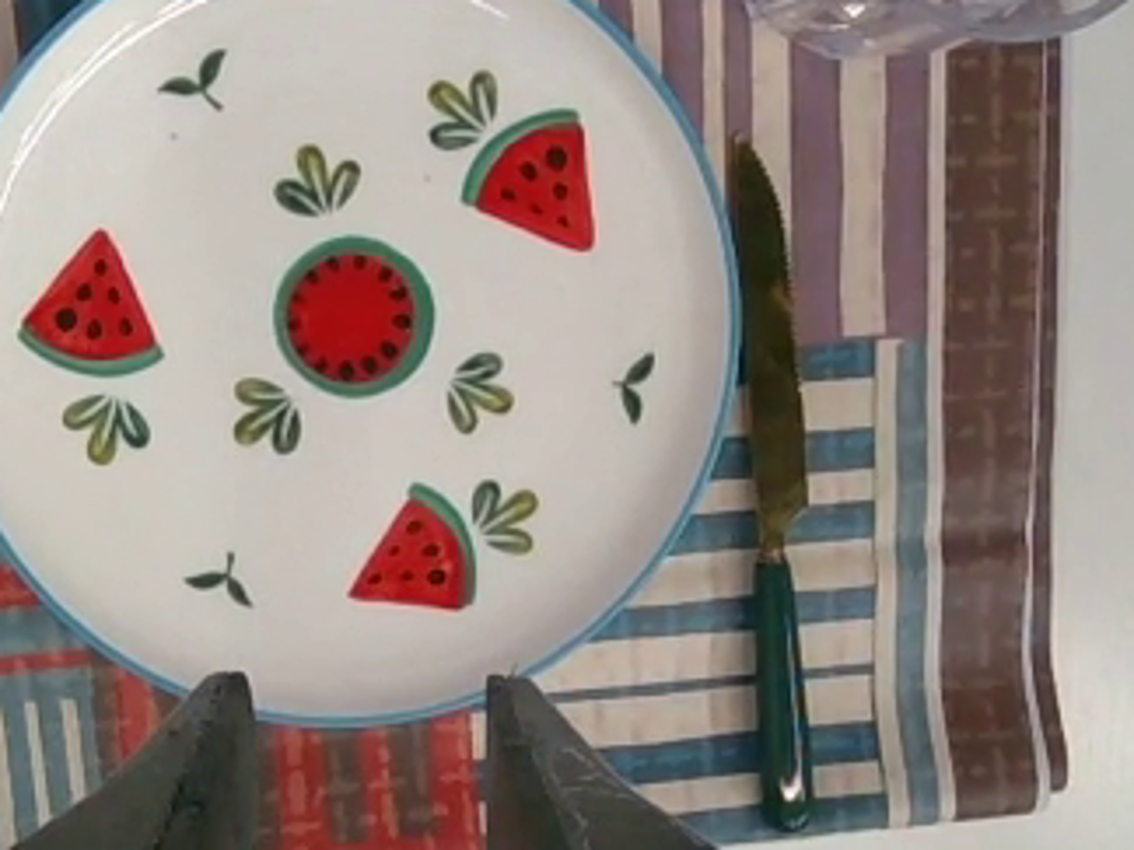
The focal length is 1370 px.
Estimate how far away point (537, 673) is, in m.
0.393
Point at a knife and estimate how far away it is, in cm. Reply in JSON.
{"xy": [761, 229], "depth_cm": 37.2}
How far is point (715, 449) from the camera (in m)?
0.363
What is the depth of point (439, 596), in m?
0.376
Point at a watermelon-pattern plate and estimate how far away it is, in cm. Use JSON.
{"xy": [341, 306], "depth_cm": 35.9}
